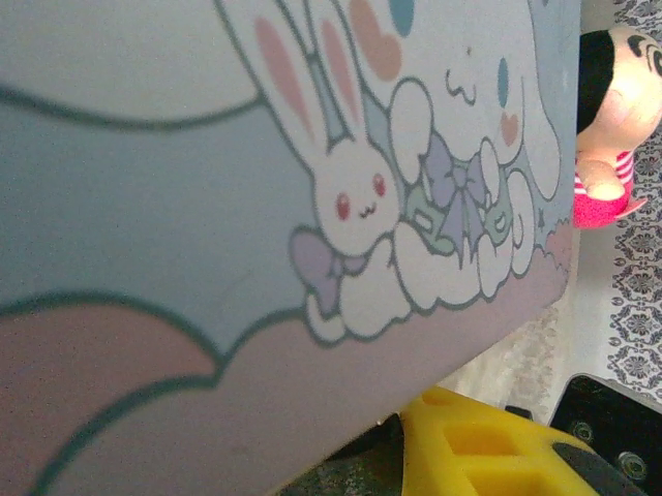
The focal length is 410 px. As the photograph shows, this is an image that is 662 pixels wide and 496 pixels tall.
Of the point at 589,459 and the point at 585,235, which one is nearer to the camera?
the point at 589,459

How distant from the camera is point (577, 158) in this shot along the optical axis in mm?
361

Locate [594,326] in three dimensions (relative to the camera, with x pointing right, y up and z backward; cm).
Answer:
(40.7, -11.3, -60.7)

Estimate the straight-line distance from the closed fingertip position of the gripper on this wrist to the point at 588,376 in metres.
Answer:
0.113

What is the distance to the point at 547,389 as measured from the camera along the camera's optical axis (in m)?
0.452

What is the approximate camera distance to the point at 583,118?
325 mm

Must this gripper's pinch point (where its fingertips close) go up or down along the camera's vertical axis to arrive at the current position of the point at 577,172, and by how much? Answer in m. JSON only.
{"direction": "up", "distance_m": 0.105}

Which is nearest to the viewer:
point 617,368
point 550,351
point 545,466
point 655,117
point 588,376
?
point 545,466

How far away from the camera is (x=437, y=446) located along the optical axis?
6.4 centimetres

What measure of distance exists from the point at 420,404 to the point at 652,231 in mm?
694

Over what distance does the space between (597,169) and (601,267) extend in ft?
1.128

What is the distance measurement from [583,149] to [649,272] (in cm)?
35.7

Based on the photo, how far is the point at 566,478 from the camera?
0.056 meters

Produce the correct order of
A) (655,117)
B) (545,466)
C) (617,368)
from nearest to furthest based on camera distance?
(545,466), (655,117), (617,368)

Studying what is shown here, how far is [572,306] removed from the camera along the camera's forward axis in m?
0.549

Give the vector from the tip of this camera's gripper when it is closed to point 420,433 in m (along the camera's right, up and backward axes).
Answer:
(0.016, 0.003, 0.023)

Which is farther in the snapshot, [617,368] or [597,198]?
[617,368]

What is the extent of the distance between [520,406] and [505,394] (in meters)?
0.054

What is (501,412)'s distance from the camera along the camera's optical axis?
0.074 m

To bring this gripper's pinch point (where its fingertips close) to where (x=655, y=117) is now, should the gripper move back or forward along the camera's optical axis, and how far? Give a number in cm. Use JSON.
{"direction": "forward", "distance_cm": 22.5}

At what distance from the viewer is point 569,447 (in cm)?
6.3

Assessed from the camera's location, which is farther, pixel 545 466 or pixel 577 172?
pixel 577 172

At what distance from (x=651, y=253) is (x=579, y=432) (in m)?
0.584

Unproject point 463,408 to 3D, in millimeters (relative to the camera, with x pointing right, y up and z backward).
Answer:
(26, -30, -76)

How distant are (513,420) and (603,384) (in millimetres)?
103

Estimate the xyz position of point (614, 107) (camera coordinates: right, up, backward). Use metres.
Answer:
(0.221, 0.109, -0.305)

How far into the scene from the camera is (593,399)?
14.8 cm
